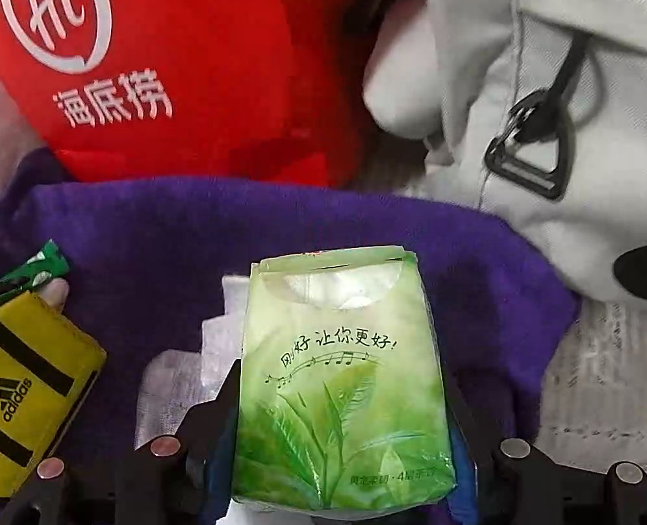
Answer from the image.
In camera coordinates, point 538,179 has a depth of 0.129 m.
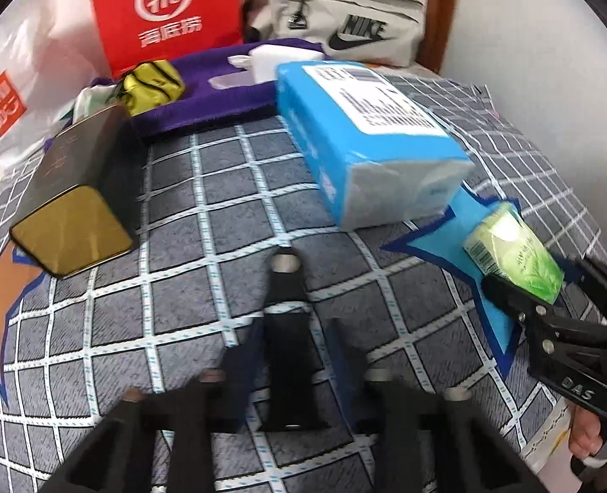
In camera coordinates, point 392,367 has a depth of 0.112 m.
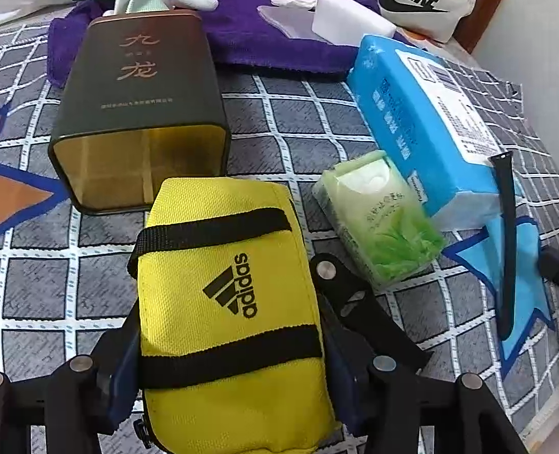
In camera coordinates, point 435,202 has a depth of 0.175 m.
